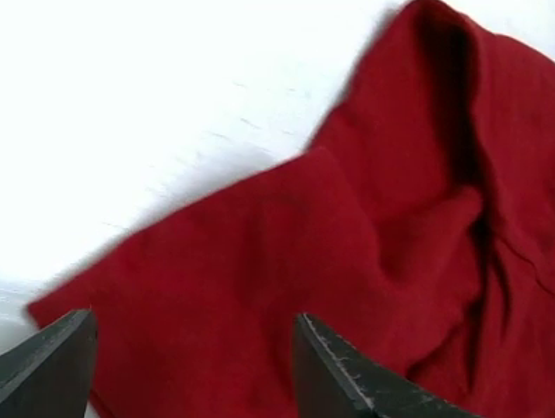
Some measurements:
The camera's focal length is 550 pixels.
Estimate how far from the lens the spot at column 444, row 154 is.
I'd say 27.9 centimeters.
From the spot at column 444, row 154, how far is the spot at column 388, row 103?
It's about 4.5 centimeters.
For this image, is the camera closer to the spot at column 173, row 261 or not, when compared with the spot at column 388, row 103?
yes
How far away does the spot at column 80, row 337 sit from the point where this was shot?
12.8 centimeters from the camera.
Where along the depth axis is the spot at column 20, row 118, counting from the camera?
Looks like 15.5 centimeters.
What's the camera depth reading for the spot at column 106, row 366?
About 16.8 centimeters from the camera.
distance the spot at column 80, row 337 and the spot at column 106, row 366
I'd say 4.5 centimeters.
